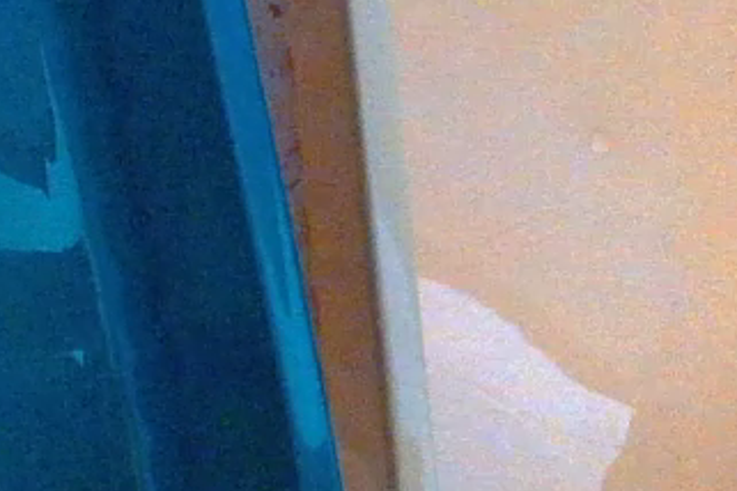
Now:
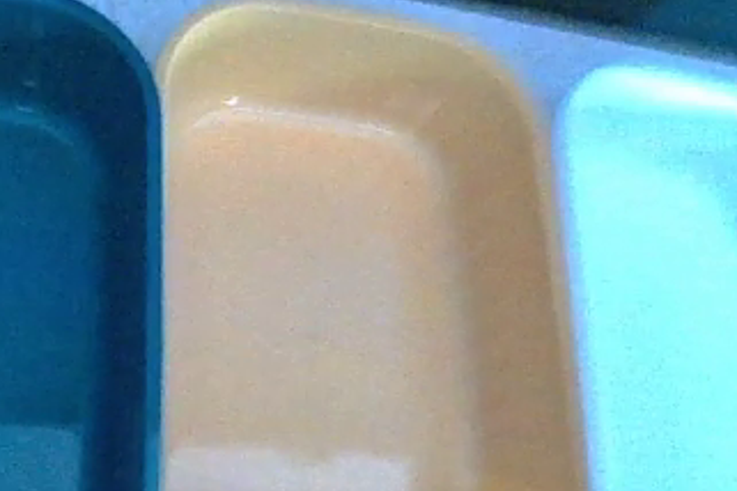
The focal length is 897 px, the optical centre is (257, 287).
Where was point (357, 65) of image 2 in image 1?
out of view
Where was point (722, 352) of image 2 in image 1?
out of view
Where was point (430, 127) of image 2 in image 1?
out of view
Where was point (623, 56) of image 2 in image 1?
out of view
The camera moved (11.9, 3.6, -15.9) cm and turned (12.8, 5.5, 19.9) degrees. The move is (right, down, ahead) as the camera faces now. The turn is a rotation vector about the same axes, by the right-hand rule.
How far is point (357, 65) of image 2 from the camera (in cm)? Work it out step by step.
In image 1: out of view, so can't triangulate
Depth ~ 38.0 cm
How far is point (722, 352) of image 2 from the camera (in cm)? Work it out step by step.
In image 1: out of view, so can't triangulate
Depth ~ 43.7 cm
